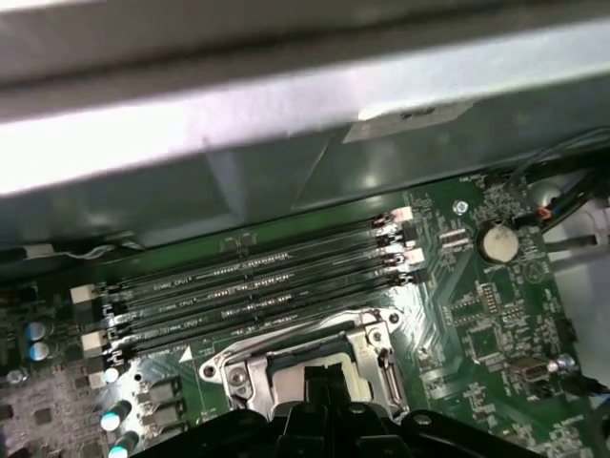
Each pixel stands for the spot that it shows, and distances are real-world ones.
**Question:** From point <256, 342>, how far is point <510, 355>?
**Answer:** about 134 mm

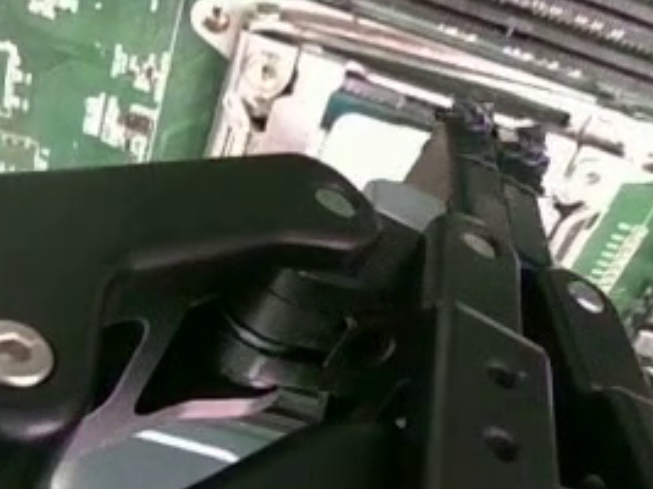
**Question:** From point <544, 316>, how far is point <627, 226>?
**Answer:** about 102 mm

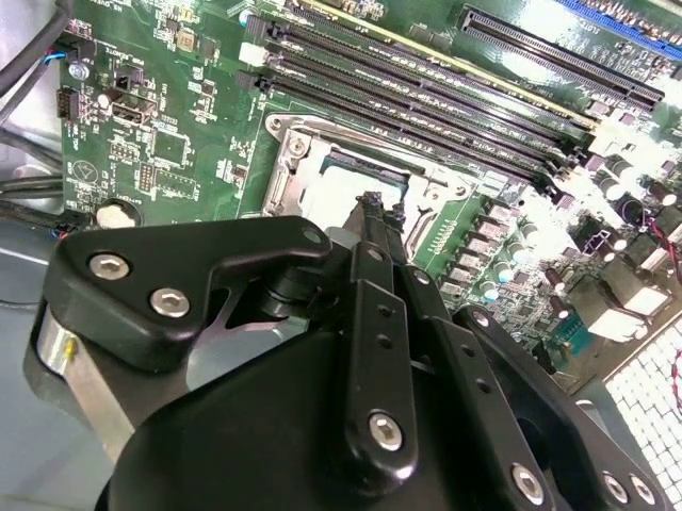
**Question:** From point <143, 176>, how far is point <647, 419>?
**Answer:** about 275 mm

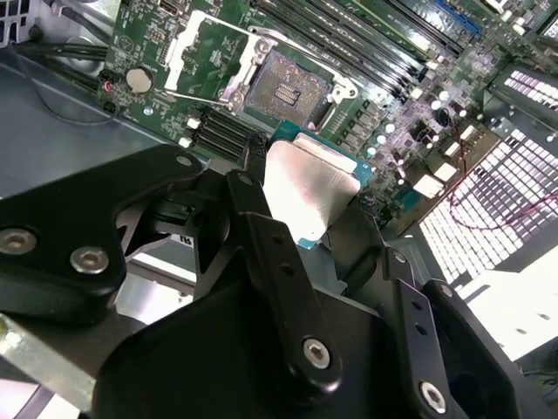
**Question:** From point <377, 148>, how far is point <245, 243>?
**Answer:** about 263 mm

